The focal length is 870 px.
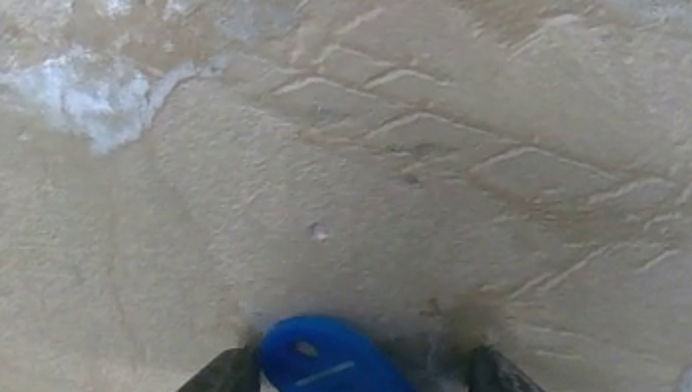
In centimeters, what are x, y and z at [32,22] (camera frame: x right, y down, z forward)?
(-4.4, -2.4, 12.6)

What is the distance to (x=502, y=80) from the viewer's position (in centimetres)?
12.4

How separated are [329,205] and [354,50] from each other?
25 millimetres

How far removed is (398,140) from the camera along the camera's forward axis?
13.0cm

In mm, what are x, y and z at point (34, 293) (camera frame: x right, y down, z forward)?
(-53, 17, 149)

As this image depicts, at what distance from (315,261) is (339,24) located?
0.039m

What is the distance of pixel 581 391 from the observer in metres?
0.149

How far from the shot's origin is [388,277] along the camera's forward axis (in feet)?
0.464

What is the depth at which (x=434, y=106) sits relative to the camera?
127 millimetres

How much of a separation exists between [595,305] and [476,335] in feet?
0.067

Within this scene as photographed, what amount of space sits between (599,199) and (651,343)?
0.097ft

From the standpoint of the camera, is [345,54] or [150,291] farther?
[150,291]

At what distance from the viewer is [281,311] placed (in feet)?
0.480

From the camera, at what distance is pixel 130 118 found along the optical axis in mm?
132

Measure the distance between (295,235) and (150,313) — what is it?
0.031 meters

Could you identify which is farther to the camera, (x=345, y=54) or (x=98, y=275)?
(x=98, y=275)

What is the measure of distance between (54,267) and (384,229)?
2.21 inches

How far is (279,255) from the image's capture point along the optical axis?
141 millimetres

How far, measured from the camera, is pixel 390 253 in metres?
0.139

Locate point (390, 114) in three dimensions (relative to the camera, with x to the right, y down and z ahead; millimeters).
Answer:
(7, -12, 128)
